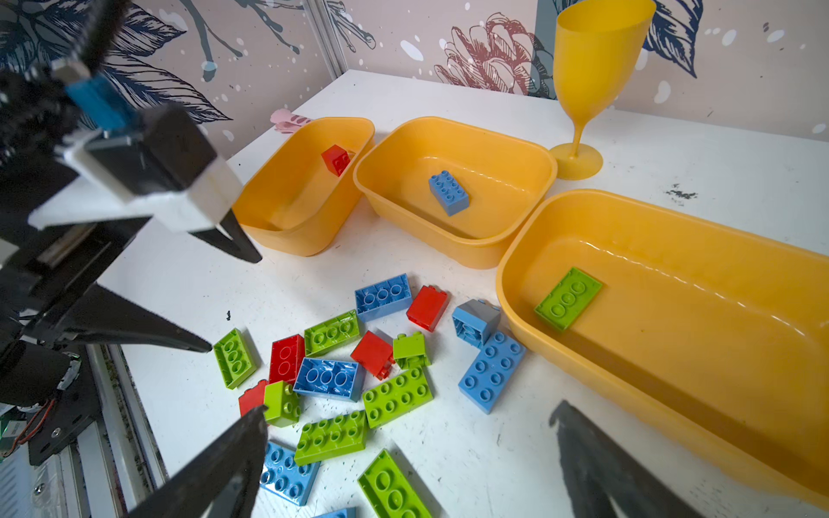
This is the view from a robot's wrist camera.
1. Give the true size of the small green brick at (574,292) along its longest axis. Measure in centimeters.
6.5 centimeters
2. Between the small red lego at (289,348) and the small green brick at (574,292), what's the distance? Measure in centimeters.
30.4 centimeters
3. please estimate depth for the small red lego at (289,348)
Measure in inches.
12.7 inches
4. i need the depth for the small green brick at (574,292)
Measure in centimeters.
28.8 centimeters
